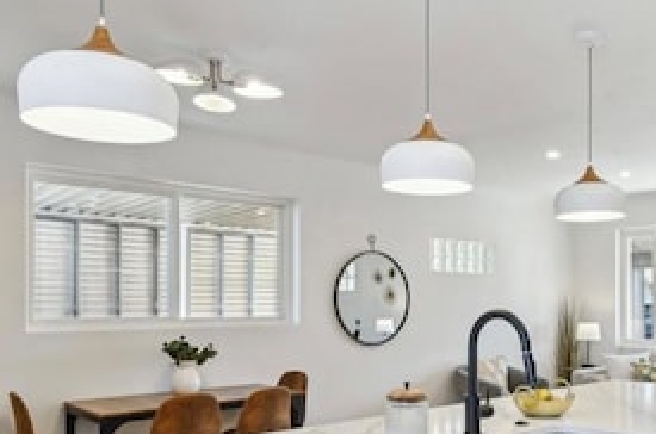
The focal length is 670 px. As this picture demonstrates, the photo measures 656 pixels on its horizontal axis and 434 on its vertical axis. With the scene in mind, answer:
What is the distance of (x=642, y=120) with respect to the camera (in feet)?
13.5

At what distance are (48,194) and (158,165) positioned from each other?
0.65 metres

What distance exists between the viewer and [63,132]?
1841mm

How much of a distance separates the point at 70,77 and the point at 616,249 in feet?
21.3

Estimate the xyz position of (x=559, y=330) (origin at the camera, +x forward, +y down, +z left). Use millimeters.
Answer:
(7078, 1262, -2601)

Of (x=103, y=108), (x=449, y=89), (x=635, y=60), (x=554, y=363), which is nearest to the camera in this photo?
(x=103, y=108)

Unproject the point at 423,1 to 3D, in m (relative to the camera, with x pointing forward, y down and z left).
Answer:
(2.76, -0.84, -0.40)

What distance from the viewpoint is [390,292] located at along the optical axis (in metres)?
5.70

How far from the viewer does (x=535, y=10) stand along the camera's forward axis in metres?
2.75

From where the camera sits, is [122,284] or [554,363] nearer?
[122,284]

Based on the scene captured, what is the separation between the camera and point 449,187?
234cm

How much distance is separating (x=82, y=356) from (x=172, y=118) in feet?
9.78

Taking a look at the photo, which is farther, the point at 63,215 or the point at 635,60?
the point at 63,215

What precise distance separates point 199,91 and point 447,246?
2997 mm

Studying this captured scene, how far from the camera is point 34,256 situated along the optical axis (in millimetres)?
4352

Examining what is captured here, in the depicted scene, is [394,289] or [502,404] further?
[394,289]

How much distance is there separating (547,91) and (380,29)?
1166 mm

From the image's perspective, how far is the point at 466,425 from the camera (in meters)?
1.97

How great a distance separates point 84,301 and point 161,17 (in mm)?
2076

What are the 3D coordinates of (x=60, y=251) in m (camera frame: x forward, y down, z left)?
(4.45, 0.25, 1.55)

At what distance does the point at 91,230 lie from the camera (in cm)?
458

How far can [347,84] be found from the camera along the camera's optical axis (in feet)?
12.4

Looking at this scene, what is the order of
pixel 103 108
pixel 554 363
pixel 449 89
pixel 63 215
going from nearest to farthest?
pixel 103 108 < pixel 449 89 < pixel 63 215 < pixel 554 363
